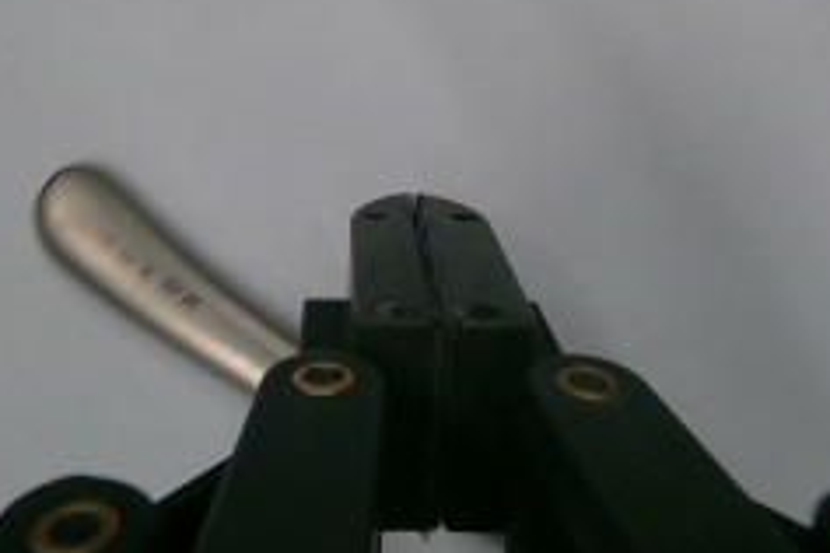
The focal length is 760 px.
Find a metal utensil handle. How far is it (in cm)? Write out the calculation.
Location: (159, 281)
Opposite edges: (131, 309), (183, 252)
Size in pixels = √((183 - 131)² + (309 - 252)²) = 77 px
True size ≈ 1.3 cm
Depth = focal length × true size / size in pixels = 760 × 1.3 / 77 = 12.8 cm
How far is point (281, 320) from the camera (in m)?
0.13
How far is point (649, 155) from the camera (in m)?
0.14
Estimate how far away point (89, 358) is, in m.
0.14
